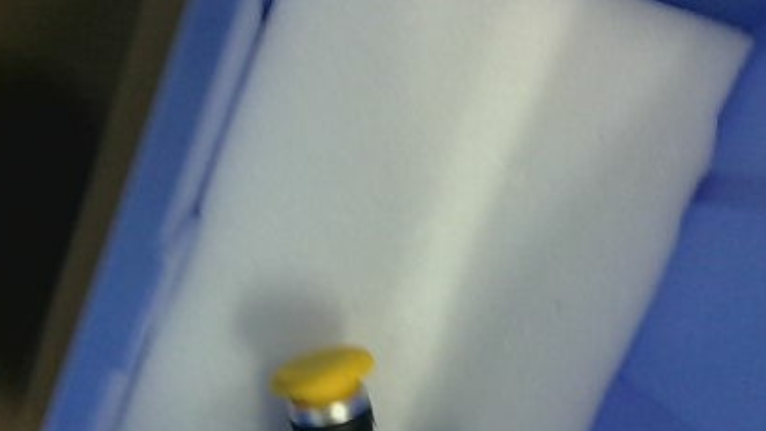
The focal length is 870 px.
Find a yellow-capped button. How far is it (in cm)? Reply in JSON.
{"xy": [321, 379], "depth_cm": 30.5}
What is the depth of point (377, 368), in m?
0.333
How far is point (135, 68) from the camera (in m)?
0.341
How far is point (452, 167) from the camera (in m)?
0.325
